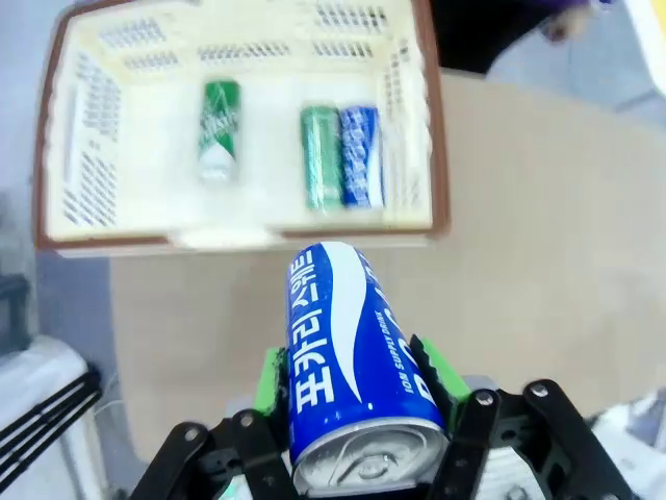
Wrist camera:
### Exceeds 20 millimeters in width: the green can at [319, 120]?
Yes.

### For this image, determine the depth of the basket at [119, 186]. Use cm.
Its depth is about 45.6 centimeters.

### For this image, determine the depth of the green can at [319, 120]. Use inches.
17.7 inches from the camera.

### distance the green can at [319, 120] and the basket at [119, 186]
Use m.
It comes to 0.289 meters.

